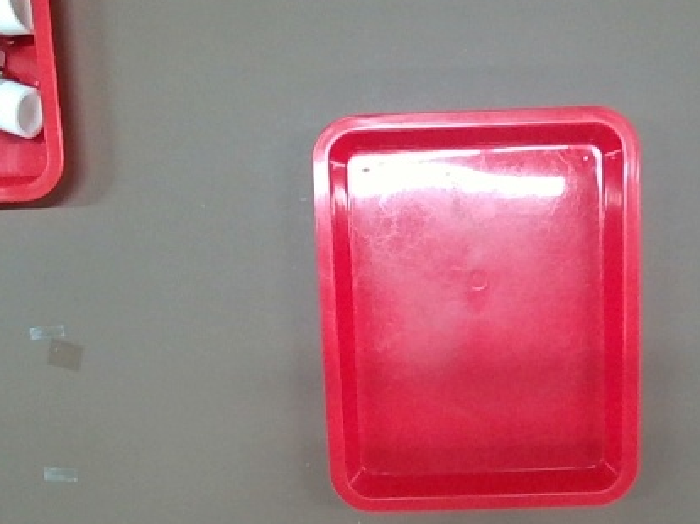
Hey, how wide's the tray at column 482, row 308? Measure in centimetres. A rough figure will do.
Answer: 26 centimetres.
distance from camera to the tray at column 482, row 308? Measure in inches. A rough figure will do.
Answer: 22 inches.
